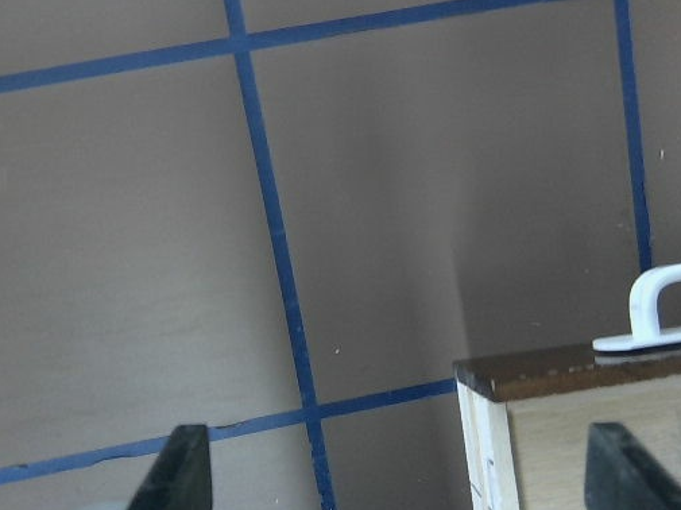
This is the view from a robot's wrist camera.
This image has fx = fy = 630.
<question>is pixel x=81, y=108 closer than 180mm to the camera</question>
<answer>Nope</answer>
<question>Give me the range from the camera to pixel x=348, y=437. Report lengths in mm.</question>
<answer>414</answer>
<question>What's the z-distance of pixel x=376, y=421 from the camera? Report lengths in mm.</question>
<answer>414</answer>
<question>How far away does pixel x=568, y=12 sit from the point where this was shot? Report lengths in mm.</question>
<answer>398</answer>
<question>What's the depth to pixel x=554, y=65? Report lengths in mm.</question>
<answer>400</answer>
